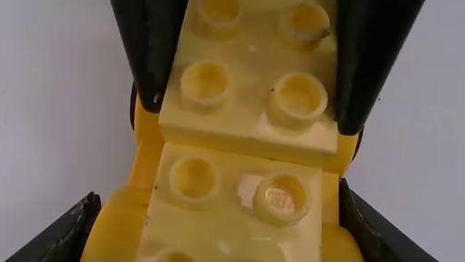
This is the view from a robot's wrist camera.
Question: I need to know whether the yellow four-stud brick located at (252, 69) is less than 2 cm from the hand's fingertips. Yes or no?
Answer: No

